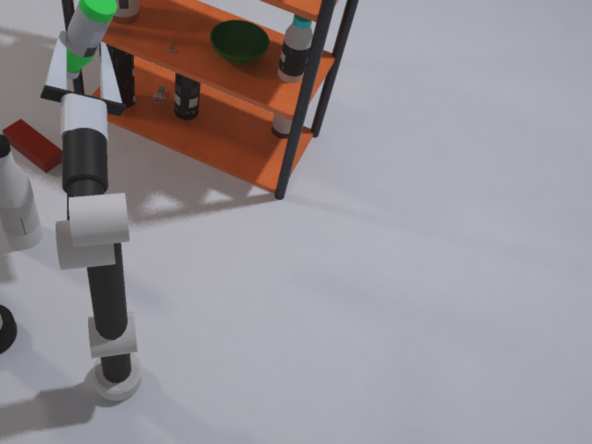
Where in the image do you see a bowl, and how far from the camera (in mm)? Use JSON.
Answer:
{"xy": [239, 40], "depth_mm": 1120}

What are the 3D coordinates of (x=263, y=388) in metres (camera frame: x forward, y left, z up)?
(0.978, 0.049, -0.256)

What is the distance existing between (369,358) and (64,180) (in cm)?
57.2

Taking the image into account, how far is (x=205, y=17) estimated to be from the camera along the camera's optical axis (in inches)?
45.35

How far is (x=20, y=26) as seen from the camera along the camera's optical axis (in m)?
1.351

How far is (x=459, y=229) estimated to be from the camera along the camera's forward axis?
1233mm

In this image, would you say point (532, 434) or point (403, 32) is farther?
point (403, 32)

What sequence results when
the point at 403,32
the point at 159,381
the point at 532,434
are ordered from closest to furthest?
1. the point at 159,381
2. the point at 532,434
3. the point at 403,32

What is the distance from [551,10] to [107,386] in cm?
148.7

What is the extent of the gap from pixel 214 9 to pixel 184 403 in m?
0.698

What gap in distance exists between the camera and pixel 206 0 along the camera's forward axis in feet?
4.962

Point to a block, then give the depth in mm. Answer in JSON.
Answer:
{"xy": [33, 145], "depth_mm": 1134}

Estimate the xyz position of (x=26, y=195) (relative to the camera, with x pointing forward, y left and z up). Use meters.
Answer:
(0.951, 0.410, 0.041)

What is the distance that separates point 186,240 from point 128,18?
399 millimetres

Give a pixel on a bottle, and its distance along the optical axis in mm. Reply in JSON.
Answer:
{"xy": [295, 50], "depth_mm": 1032}

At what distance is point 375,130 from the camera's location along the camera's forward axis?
1.351 metres

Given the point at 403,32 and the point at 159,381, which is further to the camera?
the point at 403,32

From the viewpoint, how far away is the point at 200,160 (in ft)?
3.992

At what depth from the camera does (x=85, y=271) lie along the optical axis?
1038 mm

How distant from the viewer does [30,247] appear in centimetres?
104.4
